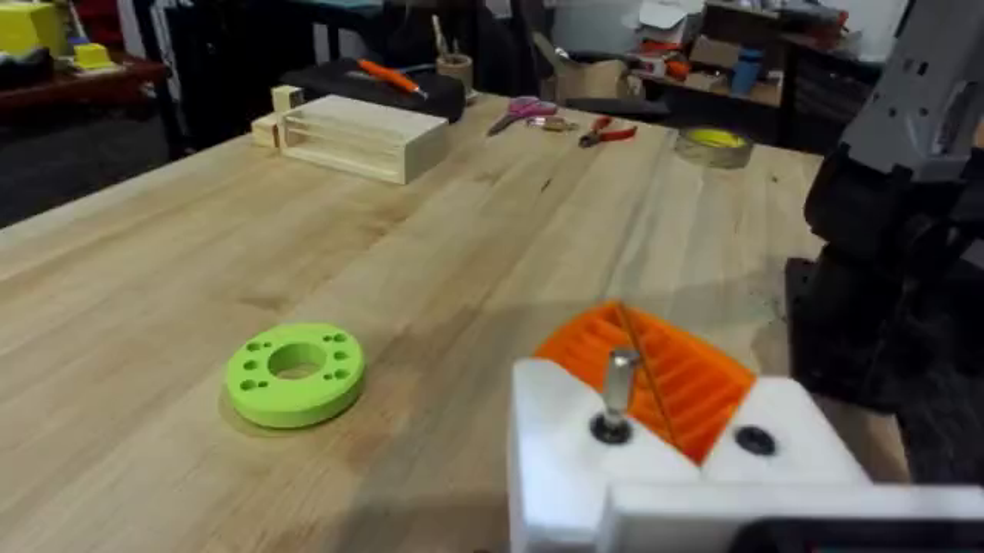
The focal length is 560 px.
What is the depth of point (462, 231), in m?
0.584
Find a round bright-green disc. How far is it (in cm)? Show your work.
Position in the image: (295, 369)
Edges: (226, 376), (362, 376)
Span in pixels = 362 - 226 = 136 px
Actual span: about 8.6 cm
Distance from the camera = focal length * actual span / span in pixels = 560 * 8.6 / 136 = 35.4 cm
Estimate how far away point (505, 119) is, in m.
0.898
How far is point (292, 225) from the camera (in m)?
0.572
